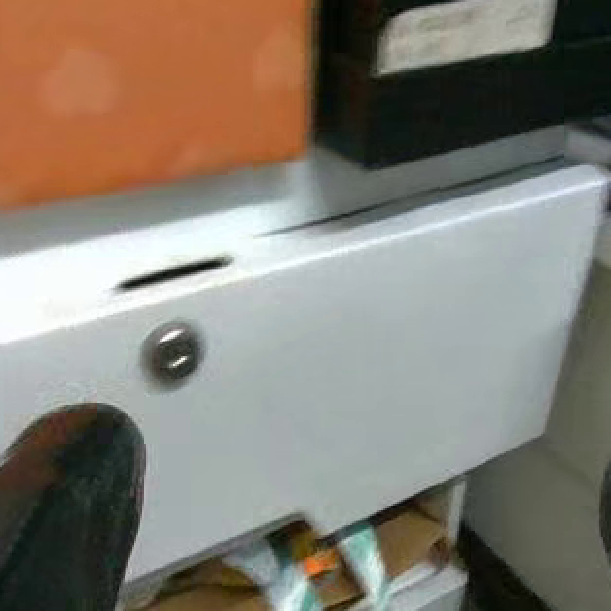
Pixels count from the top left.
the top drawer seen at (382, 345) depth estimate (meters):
0.320
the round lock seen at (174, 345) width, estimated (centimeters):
2.0
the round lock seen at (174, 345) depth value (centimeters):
26.4
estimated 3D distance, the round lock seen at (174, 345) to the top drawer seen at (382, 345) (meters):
0.093
